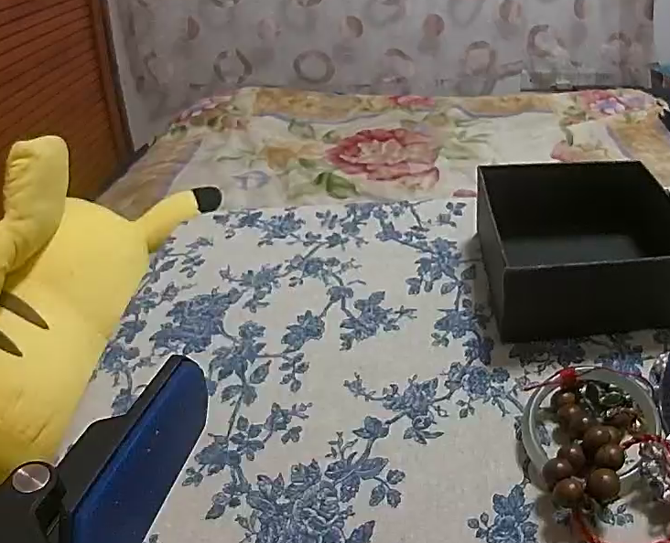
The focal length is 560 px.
What is the depth value of point <503, 160>, in metres?
The distance between the camera and point <503, 160> comes out to 1.17 meters.

How far away from the viewer does point <432, 87> sit, in metres?
In camera coordinates, point <432, 87> has a depth of 2.17 meters.

So which is further, point <307, 532> or point <496, 105>?
Comparing point <496, 105> and point <307, 532>, the more distant object is point <496, 105>.

